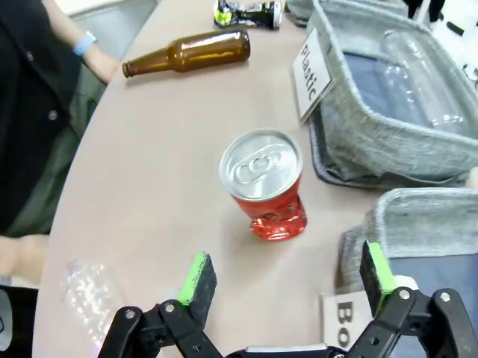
Q: How wide do my fingers need to spread to hold the crushed red can near (261, 164)?
(A) 15 mm
(B) 44 mm
(C) 25 mm
A: (B) 44 mm
Q: So how far away from us is the crushed red can near (261, 164) in this picture?
(A) 164 mm
(B) 92 mm
A: (A) 164 mm
